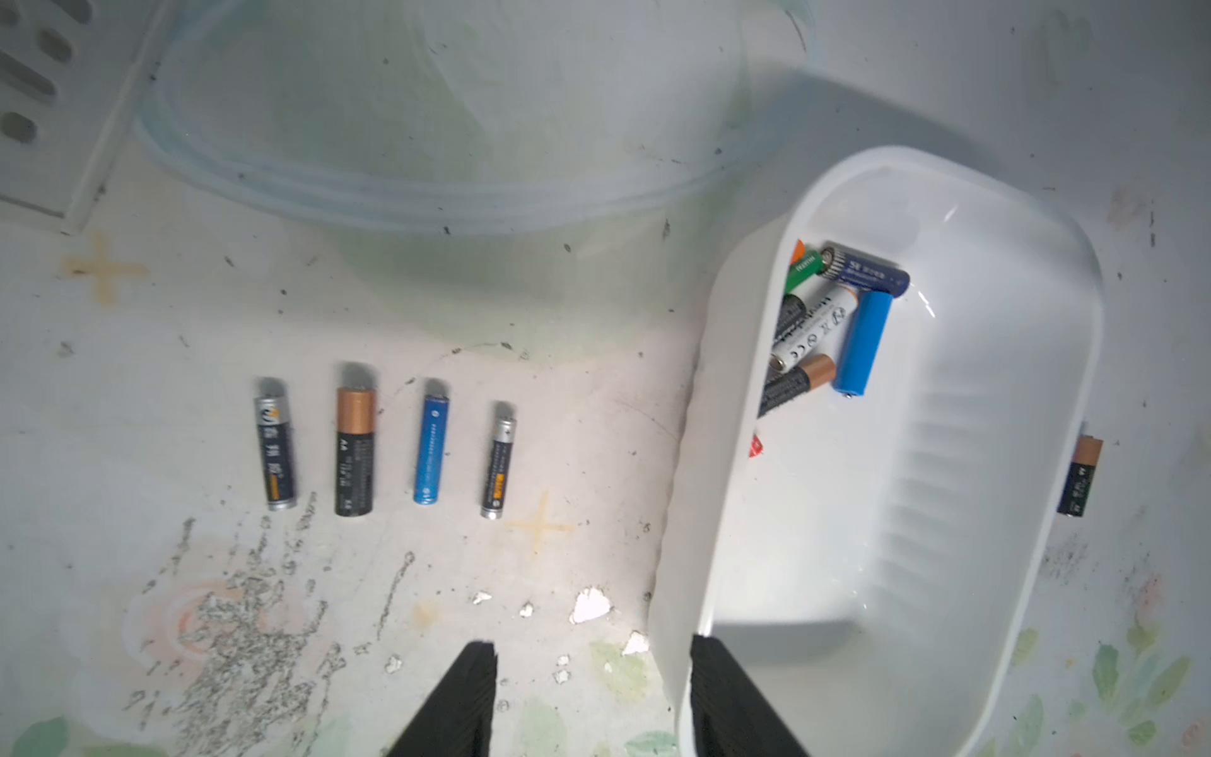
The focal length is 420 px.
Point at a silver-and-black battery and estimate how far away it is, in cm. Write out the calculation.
Position in the image: (502, 434)
Edge pixels: (490, 518), (506, 418)
Span in the image = sqrt((506 - 490)^2 + (518 - 418)^2) = 101 px
True span: about 4.2 cm
Distance from the camera = focal length * true span / span in the image = 420 * 4.2 / 101 = 17.5 cm
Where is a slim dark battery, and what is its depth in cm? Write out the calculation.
Position in the image: (355, 400)
Edge pixels: (353, 516), (357, 389)
Span in the image = sqrt((357 - 353)^2 + (516 - 389)^2) = 127 px
True span: about 4.8 cm
Distance from the camera = focal length * true span / span in the image = 420 * 4.8 / 127 = 15.9 cm
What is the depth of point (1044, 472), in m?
0.18
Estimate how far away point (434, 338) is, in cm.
18.0
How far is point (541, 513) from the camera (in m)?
0.20
